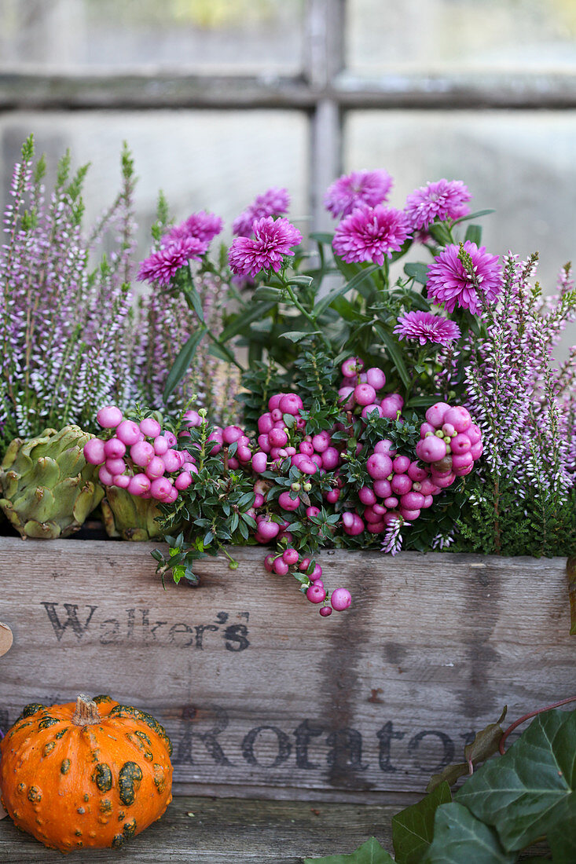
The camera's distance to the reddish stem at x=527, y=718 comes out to 417mm.
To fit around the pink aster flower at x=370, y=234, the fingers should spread 39mm.
